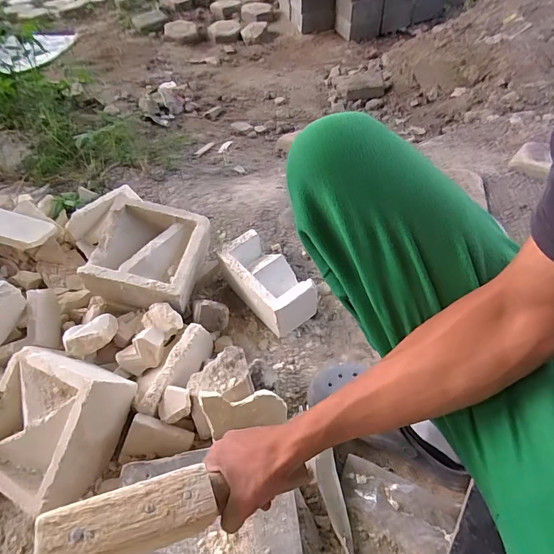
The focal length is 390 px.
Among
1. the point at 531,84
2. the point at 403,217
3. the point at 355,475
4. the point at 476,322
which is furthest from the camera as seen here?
the point at 531,84

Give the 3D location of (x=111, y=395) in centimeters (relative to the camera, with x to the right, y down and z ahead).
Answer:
(-25.5, 18.1, 58.8)

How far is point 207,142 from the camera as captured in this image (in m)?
1.632

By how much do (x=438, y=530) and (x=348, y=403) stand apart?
1.051 feet

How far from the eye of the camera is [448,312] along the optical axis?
1.176 ft

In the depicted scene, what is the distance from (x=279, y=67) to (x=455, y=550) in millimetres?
2232

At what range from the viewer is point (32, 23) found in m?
2.206

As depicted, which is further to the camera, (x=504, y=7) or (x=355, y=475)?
(x=504, y=7)

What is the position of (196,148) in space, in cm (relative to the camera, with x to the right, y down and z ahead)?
(-32.6, -51.8, 157.1)

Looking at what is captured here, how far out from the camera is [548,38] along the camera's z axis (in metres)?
1.344

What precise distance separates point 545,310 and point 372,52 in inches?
87.63

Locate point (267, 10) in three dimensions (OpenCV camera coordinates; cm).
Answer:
(-6.2, -168.3, 247.6)

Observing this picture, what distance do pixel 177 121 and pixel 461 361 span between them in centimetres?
172.2

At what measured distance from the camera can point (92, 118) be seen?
147.4 centimetres

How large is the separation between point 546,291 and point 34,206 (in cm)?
101.0

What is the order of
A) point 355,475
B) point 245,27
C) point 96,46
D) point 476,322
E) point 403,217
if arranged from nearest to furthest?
point 476,322
point 403,217
point 355,475
point 96,46
point 245,27

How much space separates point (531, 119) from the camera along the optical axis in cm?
114.1

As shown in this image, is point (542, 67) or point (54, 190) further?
point (542, 67)

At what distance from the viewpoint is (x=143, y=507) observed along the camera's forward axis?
1.071 ft

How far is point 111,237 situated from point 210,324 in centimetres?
26.9

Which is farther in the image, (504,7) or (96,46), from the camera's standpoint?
(96,46)

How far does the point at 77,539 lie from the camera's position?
30.0cm

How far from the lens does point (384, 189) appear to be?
382 mm
